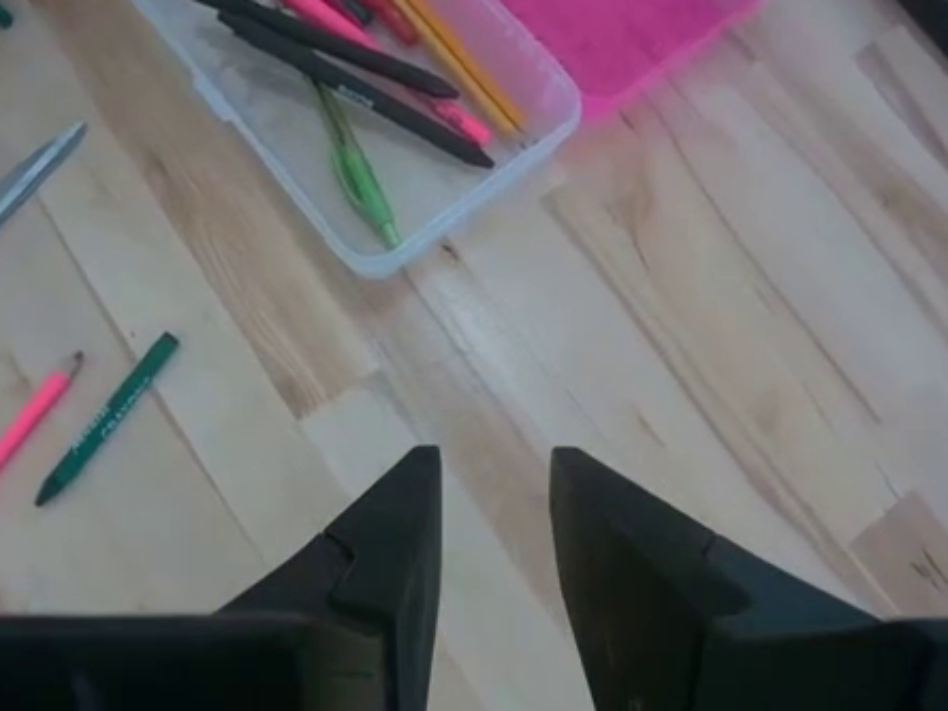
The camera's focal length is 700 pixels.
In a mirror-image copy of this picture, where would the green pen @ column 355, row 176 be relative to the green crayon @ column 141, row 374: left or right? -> left
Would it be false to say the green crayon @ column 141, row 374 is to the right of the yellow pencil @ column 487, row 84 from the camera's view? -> yes
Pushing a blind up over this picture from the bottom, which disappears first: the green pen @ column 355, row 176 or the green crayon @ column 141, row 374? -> the green crayon
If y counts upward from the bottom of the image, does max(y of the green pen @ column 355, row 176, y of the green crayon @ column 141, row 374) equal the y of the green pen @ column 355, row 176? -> yes
